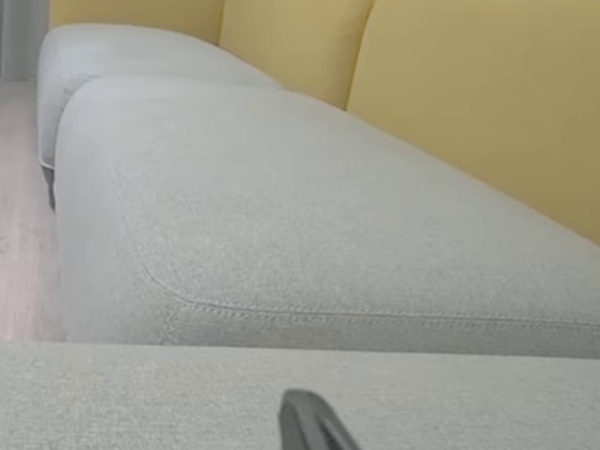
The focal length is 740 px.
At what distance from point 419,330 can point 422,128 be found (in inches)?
32.53

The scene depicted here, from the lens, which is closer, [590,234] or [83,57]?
[590,234]

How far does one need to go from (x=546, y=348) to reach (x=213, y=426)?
0.440 meters

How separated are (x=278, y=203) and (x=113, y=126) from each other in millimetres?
434

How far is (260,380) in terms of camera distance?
15.26 inches

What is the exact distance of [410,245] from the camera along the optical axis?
0.725m

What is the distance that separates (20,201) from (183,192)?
1123 millimetres

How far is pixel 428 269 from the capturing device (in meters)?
0.694

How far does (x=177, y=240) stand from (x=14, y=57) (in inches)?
124.66

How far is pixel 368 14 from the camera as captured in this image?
1.742 meters

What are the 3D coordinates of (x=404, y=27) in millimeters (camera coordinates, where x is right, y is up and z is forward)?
(184, 364, 1542)

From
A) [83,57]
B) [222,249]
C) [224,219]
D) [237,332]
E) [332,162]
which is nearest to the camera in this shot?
[237,332]

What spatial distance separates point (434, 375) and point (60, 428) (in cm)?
22.6

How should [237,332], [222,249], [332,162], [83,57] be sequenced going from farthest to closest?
[83,57] → [332,162] → [222,249] → [237,332]

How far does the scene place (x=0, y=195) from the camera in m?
1.766

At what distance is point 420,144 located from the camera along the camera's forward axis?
140.8cm

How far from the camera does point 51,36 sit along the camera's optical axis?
2399mm

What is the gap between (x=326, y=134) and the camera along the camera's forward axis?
118.0 cm

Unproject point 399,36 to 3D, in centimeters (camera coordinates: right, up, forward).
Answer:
(17.8, 35.2, 155.9)

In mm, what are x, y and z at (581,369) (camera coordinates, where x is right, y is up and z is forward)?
(174, -93, 498)

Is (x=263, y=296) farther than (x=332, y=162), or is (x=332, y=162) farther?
(x=332, y=162)

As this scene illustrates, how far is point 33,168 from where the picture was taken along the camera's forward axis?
2051 mm
